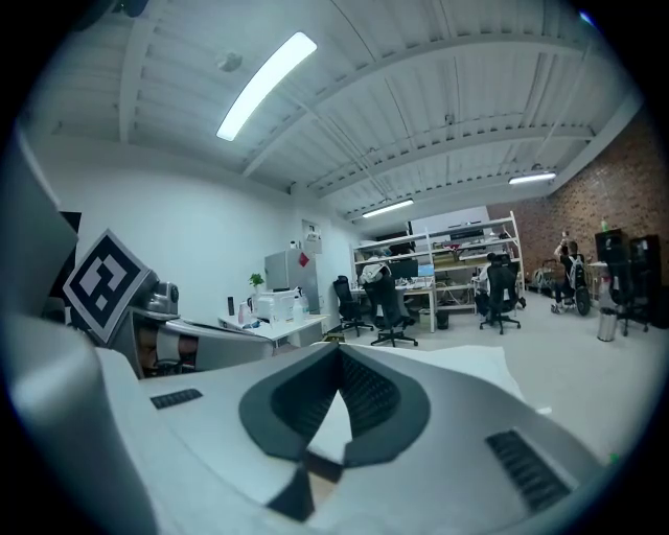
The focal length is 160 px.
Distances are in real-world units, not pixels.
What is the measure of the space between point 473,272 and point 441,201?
1.789 m

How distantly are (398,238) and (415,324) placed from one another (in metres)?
1.929

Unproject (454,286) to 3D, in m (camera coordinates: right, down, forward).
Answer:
(2.365, 0.411, 2.733)

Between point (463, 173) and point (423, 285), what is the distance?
2383mm

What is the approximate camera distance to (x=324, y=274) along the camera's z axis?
2.795m

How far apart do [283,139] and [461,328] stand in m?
3.572

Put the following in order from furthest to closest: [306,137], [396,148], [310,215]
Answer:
[310,215] → [396,148] → [306,137]

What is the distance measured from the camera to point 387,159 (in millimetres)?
2114

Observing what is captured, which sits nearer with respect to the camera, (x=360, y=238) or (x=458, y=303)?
(x=458, y=303)

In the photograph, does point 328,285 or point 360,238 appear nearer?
point 328,285

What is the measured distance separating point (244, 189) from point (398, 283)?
314.3 cm

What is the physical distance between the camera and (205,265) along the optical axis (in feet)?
4.668

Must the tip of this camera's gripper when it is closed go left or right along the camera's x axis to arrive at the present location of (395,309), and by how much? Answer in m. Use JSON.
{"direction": "right", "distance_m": 0.741}

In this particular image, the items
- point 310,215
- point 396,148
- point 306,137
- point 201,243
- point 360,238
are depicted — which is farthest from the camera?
point 360,238

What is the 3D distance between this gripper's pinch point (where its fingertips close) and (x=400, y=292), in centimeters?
199.1

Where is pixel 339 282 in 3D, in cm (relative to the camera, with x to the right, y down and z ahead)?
(3.4, 30.5, 294.7)

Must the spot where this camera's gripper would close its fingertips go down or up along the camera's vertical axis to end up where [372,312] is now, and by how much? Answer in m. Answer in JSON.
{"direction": "down", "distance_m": 0.580}

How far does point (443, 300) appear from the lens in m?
2.980

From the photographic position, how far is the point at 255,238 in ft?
6.484

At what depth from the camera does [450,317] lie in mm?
2614

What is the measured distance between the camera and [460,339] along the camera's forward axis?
1.741 metres

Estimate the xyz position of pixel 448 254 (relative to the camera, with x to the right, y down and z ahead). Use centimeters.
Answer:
(229.3, -25.0, 282.1)

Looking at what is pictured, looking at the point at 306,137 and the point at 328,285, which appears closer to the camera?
the point at 306,137

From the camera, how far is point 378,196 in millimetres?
3359

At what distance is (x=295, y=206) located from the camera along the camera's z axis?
2466mm

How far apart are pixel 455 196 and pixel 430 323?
2915mm

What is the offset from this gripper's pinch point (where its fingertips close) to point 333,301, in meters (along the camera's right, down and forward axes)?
(-0.057, 0.606, 2.801)
